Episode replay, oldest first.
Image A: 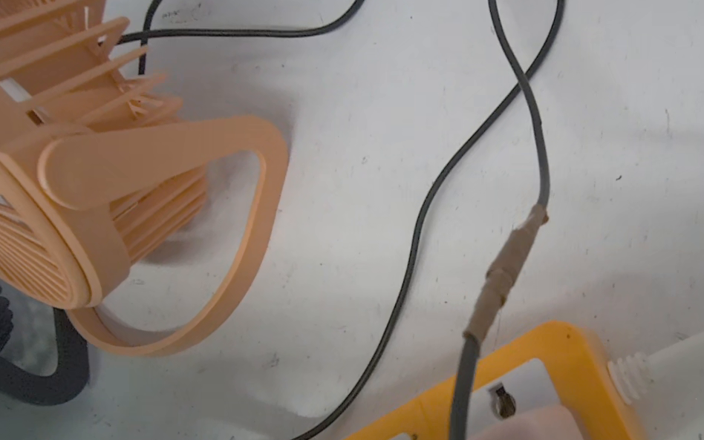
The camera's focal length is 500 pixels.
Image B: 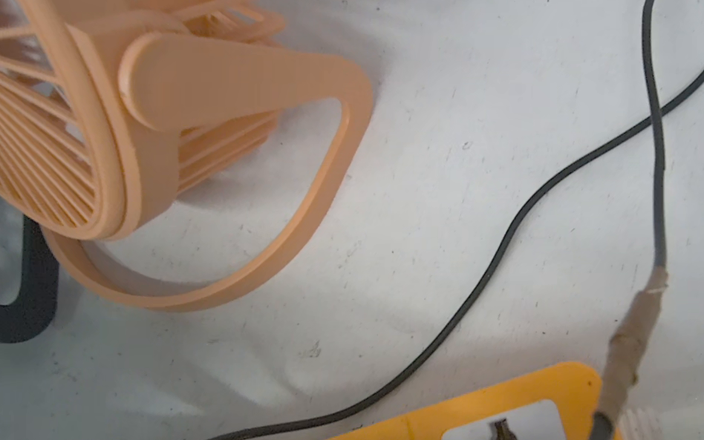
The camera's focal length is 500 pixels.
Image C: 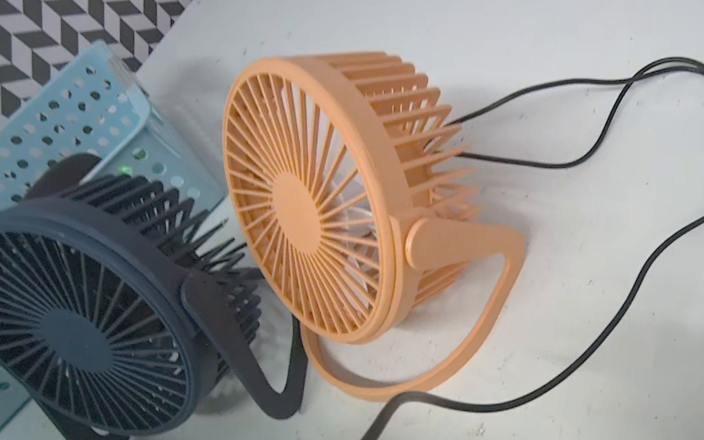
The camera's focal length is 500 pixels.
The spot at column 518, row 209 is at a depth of 0.28 meters.
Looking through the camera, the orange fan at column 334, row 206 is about 0.22 meters away.
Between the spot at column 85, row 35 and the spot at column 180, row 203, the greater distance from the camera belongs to the spot at column 85, row 35.
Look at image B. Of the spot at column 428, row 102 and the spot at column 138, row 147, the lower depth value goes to the spot at column 138, row 147.
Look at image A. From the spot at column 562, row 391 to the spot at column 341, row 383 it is 0.10 meters.
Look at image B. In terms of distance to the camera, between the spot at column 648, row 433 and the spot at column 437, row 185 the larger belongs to the spot at column 437, row 185.
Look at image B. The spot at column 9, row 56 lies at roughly 0.15 meters from the camera.
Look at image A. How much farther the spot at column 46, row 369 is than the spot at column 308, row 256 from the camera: 0.06 meters.
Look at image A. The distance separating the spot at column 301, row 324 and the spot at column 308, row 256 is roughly 0.03 meters.
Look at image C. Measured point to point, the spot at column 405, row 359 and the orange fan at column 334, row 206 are 0.10 meters apart.
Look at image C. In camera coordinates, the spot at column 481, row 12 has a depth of 0.41 meters.
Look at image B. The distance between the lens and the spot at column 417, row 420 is 0.15 meters.
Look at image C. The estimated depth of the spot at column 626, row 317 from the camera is 0.22 meters.
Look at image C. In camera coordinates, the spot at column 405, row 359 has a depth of 0.27 meters.
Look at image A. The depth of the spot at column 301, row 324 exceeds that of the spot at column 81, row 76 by 0.03 meters.
